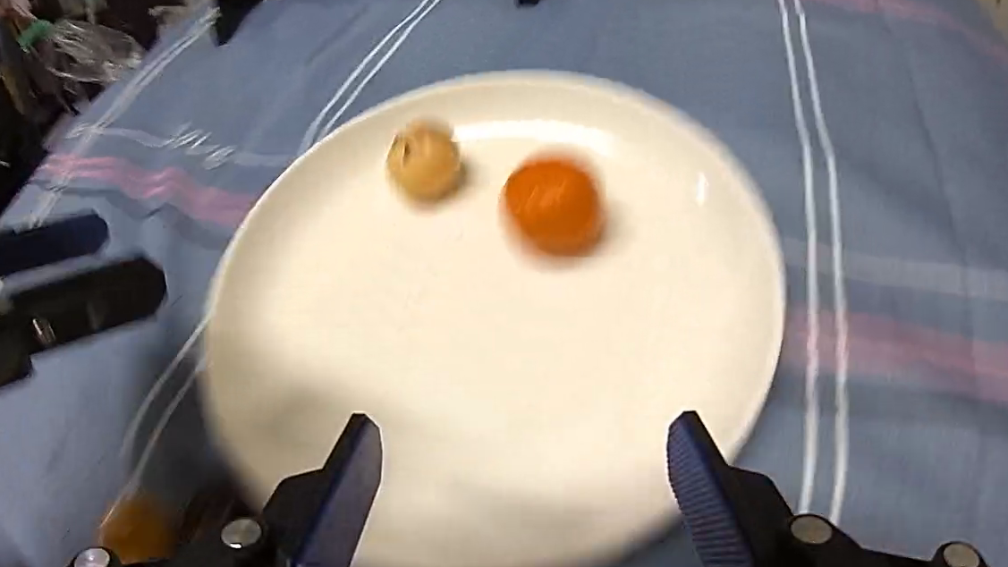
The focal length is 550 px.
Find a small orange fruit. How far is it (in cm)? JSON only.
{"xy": [552, 197], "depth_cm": 23.0}
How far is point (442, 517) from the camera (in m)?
0.192
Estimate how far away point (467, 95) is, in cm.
29.6
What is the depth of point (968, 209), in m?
0.231
